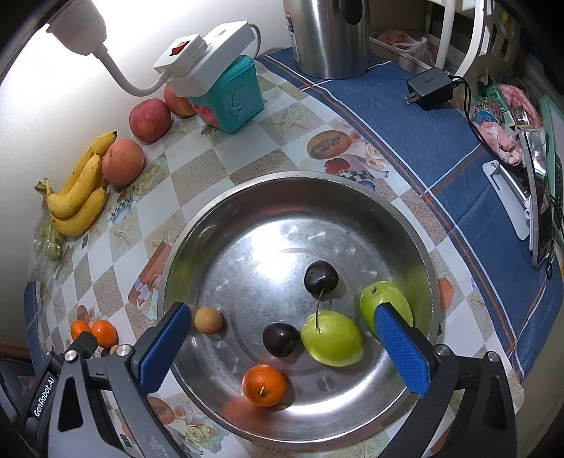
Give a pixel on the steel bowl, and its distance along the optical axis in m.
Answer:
[395,226], 0.154 m

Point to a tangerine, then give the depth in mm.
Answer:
(264,385), 138 mm

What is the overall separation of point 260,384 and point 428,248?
0.611 feet

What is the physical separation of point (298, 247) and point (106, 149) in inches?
13.73

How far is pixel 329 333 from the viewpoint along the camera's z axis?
0.446ft

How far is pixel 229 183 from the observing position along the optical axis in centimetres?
22.5

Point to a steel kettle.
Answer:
(328,35)

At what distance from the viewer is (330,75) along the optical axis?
0.254 meters

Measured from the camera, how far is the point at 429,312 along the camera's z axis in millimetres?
128

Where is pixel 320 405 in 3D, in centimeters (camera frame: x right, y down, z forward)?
(3.5, 14.2, 14.7)

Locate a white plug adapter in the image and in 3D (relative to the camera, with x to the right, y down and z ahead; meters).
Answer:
[198, 66], at (-0.076, -0.165, 0.141)

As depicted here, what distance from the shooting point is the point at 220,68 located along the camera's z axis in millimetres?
161

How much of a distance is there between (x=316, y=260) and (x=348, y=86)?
26.3cm

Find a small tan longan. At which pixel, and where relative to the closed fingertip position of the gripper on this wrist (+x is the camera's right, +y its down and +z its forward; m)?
(208,320), offset (-0.063, 0.030, 0.039)

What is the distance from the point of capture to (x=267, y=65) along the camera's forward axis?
298 mm

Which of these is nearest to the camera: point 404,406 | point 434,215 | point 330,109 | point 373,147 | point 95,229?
point 404,406

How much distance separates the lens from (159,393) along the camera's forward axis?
0.173m

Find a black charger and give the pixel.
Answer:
(430, 88)

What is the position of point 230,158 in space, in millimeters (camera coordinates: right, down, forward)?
(-59, -99, 237)

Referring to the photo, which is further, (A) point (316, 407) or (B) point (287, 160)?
(B) point (287, 160)

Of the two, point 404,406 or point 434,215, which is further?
point 434,215

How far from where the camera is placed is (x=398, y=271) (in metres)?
0.162

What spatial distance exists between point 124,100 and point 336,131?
1.219 feet
